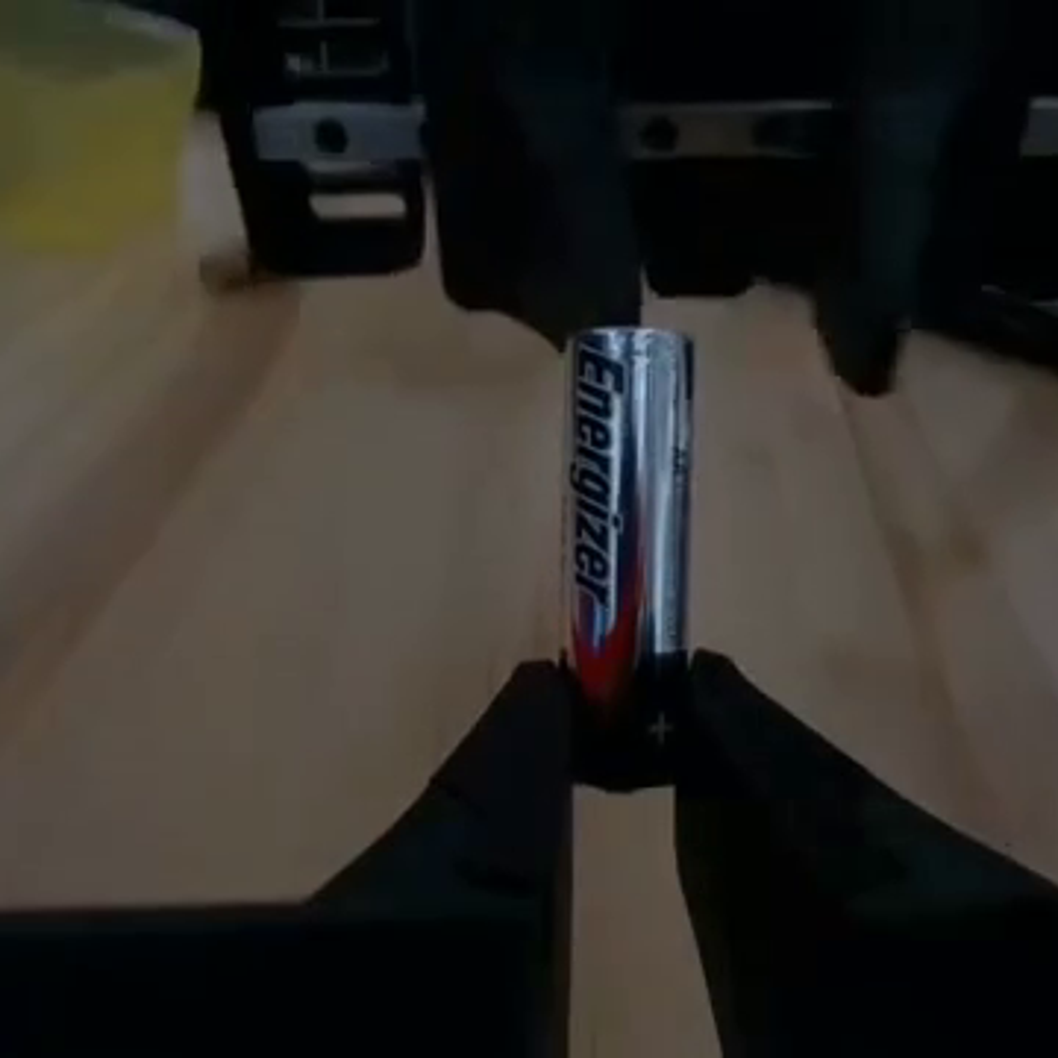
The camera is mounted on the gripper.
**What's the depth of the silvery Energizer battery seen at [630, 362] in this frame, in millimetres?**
97 mm.

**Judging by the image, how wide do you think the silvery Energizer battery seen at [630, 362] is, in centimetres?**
Looks like 1.3 cm.

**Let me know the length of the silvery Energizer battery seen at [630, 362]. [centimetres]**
About 4.0 cm.

